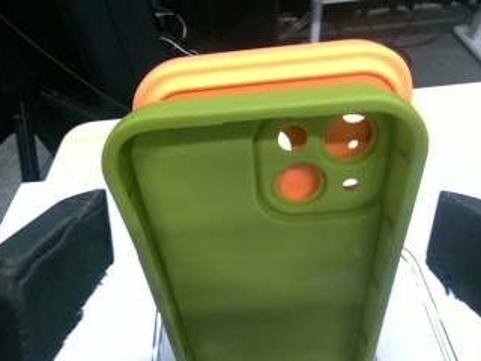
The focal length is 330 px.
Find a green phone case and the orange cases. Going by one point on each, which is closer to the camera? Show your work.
Green phone case: at (260, 248), depth ≈ 10.3 cm
Orange cases: at (275, 71), depth ≈ 7.8 cm
Comparison: 7.8 < 10.3
Answer: orange cases
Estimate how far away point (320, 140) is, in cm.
8.5
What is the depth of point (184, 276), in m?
0.109
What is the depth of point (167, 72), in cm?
8.2
